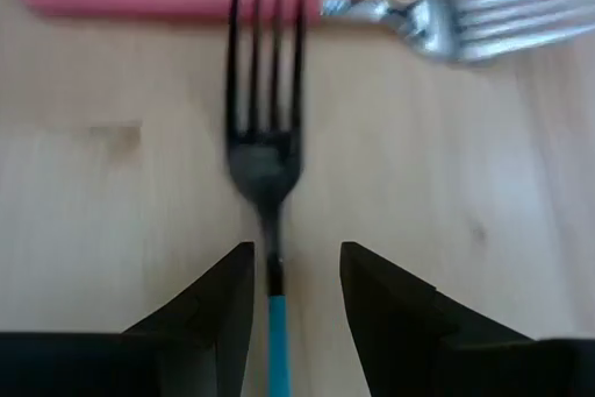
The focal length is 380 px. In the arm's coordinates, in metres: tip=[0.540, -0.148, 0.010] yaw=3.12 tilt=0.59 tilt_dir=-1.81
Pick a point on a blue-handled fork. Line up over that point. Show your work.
Blue-handled fork: at (272, 199)
Where the gripper would land: (290, 258)
Gap right in the picture: about -0.005 m
Gap up in the picture: about 0.018 m
Picture right, in the arm's axes = (cos(yaw), sin(yaw)) = (cos(3.12), sin(3.12)) = (-1.000, 0.022)
Picture up, in the arm's axes = (-sin(yaw), cos(yaw)) = (-0.022, -1.000)
Move = gap right * picture right + gap up * picture up = -0.005 * (-1.000, 0.022) + 0.018 * (-0.022, -1.000) = (0.005, -0.018) m
New position = tip + move = (0.540, -0.148) + (0.005, -0.018) = (0.545, -0.166) m
Distance to move = sqrt(0.005^2 + (-0.018)^2) = 0.019 m
Already lined up (within 0.02 m)? 0.019 < 0.02, so yes
